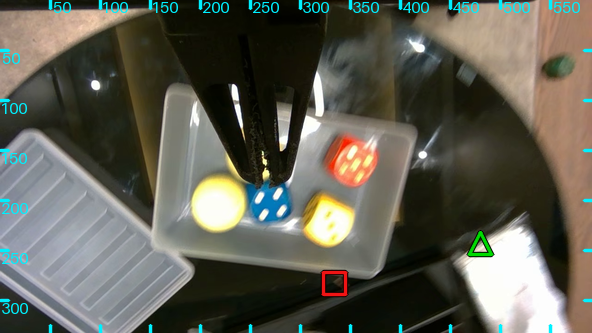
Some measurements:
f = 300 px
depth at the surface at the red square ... 17.2 inches
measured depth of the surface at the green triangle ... 17.2 inches
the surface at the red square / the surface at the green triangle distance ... 8.7 inches
